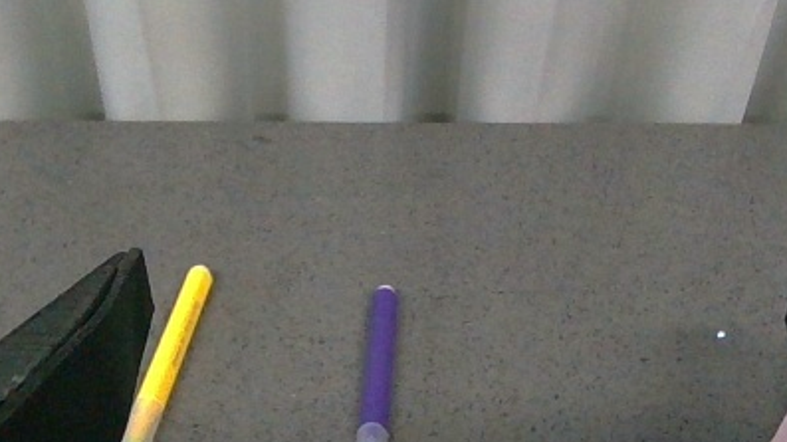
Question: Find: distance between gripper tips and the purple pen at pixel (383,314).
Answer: around 0.362 metres

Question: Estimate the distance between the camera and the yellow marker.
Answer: around 0.408 metres

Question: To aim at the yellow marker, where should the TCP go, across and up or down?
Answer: left: 0.126 metres, then down: 0.248 metres

